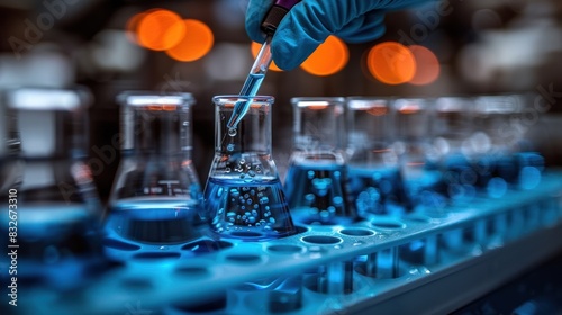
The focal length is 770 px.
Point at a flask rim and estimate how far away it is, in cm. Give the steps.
Location: (154, 98)
Opposite edges: (116, 98), (195, 99)
Apparent span = √((195 − 116)² + (99 − 98)²) = 79 px
Real span ≈ 4.1 cm
Distance = focal length × real span ÷ apparent span = 770 × 4.1 ÷ 79 = 40.0 cm
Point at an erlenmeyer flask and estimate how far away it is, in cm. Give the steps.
Location: (154, 174)
Opposite edges: (150, 250), (159, 95)
Apparent span = √((159 − 150)² + (250 − 95)²) = 155 px
Real span ≈ 8.1 cm
Distance = focal length × real span ÷ apparent span = 770 × 8.1 ÷ 155 = 40.2 cm
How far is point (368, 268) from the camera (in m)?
0.40
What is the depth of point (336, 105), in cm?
47.3
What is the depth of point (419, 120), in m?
0.55
